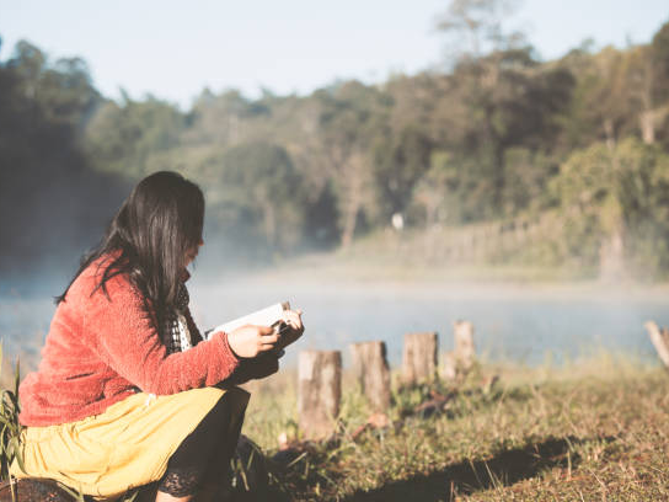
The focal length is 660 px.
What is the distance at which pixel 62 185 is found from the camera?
98.5ft

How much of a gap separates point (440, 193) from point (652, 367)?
2208cm

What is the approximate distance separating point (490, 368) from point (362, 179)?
81.8 ft

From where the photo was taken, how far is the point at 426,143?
28.3 m

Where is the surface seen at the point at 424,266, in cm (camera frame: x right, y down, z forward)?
(313, 53, 2275)

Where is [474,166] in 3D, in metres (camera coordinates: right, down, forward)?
(5.56, -3.35, 26.16)

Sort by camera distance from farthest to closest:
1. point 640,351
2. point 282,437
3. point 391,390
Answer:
point 640,351, point 391,390, point 282,437

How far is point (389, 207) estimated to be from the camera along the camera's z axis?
2949 centimetres

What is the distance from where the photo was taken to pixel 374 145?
29252 millimetres

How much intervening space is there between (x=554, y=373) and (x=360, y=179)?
2529 cm

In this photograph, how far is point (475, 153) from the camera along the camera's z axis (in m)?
26.8

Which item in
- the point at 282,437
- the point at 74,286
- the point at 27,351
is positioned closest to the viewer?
the point at 74,286

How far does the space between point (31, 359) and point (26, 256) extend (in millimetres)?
23593

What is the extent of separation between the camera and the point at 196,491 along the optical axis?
1504mm

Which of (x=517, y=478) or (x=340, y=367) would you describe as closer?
(x=517, y=478)

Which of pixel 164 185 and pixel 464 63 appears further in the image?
pixel 464 63

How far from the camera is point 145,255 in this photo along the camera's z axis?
159cm

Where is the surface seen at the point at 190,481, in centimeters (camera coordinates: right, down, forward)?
(-33, 53, 149)

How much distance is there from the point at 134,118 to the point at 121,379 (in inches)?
1602

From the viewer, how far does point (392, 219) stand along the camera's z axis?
95.4 ft

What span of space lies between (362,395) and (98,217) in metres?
28.2

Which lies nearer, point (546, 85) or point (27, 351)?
point (27, 351)

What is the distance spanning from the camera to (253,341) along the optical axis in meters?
1.46
